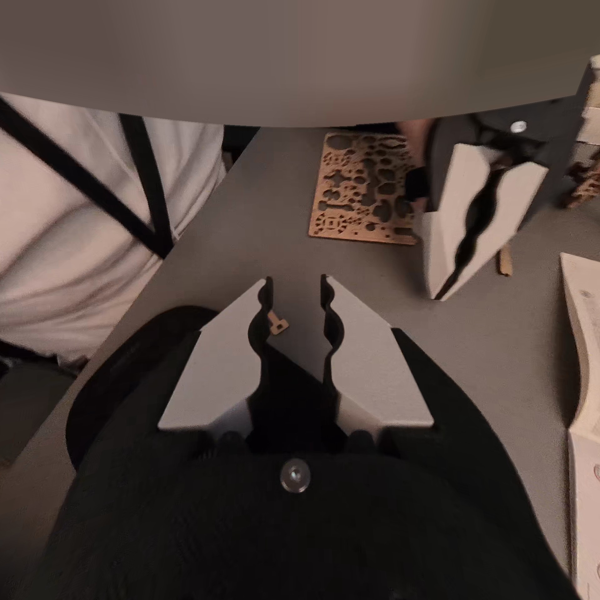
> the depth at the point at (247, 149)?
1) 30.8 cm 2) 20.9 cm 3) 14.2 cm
1
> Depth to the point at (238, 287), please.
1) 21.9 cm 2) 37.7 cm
1
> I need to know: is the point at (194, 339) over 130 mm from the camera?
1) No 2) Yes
1
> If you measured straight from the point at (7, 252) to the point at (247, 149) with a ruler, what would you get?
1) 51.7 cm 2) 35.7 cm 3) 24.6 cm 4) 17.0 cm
3
